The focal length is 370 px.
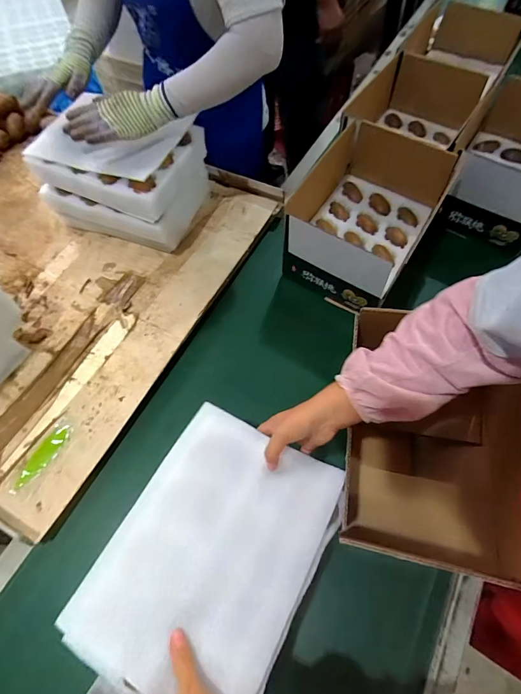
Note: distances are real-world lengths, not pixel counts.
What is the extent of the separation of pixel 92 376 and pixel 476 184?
2.766ft

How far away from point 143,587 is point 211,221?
730mm

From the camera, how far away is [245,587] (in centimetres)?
41.6

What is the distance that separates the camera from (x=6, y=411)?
26.54 inches

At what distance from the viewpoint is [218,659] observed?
1.252 ft

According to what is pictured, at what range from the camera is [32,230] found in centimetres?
86.5

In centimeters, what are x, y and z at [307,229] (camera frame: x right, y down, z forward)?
(8.2, -20.7, 65.3)

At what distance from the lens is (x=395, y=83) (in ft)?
3.23

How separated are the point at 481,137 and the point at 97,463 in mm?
1119

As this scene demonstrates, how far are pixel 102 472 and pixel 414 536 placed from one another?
51.7cm

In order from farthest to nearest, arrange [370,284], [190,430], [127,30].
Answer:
[127,30] > [370,284] > [190,430]

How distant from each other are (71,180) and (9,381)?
40.2 cm

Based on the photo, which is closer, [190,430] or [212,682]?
[212,682]

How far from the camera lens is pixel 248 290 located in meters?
0.84

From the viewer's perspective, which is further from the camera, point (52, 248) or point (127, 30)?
point (127, 30)

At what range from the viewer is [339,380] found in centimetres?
46.4

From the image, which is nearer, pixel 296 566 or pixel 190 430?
pixel 296 566

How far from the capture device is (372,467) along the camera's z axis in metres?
0.62

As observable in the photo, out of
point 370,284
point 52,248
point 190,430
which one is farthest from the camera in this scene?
point 52,248

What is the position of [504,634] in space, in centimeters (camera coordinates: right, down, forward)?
(35.8, 42.3, 54.6)

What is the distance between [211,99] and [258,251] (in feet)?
1.01

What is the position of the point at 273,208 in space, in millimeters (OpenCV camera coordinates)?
(31, -332, 890)

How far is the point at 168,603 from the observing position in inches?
16.06
